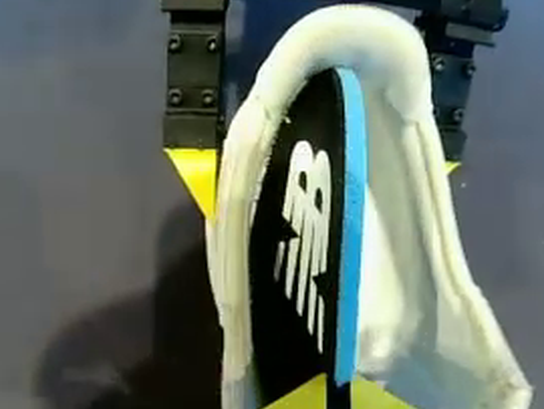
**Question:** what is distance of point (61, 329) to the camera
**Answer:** The depth is 19.0 cm.

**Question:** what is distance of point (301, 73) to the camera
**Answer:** The depth is 11.2 cm.

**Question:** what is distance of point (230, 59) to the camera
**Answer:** The depth is 22.9 cm.

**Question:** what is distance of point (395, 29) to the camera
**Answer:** The depth is 9.9 cm.

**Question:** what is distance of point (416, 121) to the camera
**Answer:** The depth is 11.7 cm.

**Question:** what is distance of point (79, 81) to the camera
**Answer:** The depth is 21.9 cm.

